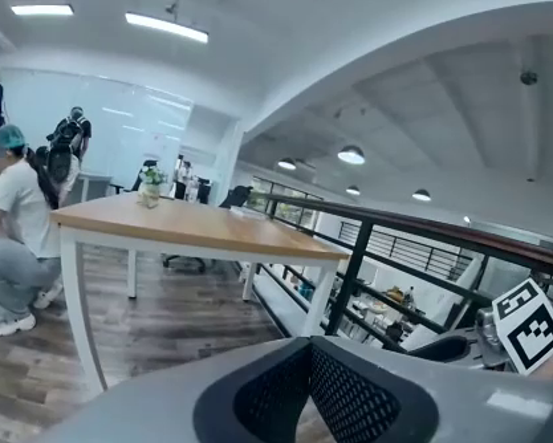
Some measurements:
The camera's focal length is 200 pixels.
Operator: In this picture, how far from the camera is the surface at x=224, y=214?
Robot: 122.0 centimetres
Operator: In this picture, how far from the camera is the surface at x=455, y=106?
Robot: 253.5 centimetres
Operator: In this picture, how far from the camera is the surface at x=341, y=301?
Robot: 107.4 centimetres
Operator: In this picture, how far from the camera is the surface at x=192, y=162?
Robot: 600.0 centimetres
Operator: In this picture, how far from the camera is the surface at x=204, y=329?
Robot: 123.2 centimetres
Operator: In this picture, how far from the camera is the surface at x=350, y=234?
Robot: 792.9 centimetres
